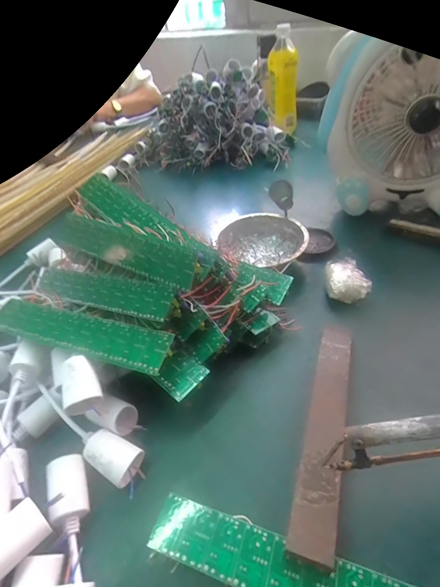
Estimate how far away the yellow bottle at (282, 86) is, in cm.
75.1
